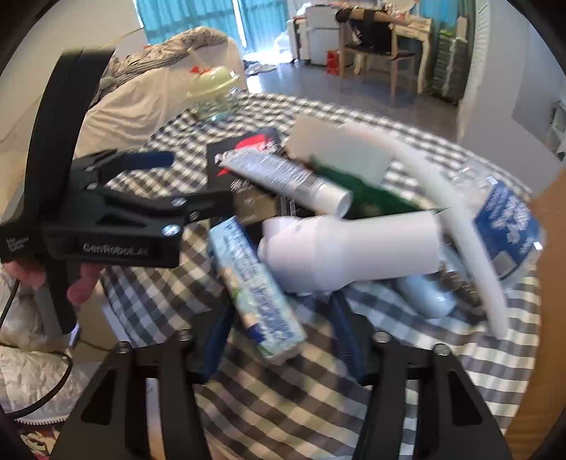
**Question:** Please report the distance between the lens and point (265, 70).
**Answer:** 1984 mm

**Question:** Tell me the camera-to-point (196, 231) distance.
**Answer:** 176 mm

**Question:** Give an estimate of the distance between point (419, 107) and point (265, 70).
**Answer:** 1727 mm

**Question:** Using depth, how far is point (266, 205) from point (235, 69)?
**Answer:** 1746 mm

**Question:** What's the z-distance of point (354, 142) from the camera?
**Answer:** 133 mm

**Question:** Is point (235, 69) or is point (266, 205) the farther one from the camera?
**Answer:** point (235, 69)

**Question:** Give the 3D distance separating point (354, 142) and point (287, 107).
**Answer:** 191 mm

